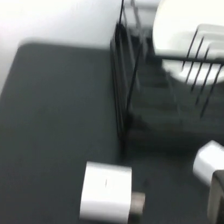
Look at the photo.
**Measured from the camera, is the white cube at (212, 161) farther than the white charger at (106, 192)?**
Yes.

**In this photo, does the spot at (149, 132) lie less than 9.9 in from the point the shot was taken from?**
No.

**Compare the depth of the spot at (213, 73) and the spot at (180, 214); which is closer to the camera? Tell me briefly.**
The spot at (180, 214).

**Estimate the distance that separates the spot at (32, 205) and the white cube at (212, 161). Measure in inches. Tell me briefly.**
Just about 9.0 in.

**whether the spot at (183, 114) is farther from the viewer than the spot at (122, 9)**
No.

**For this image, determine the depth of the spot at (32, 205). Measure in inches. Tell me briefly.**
That's 14.7 in.

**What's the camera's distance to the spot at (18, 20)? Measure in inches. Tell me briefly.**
28.7 in or so.

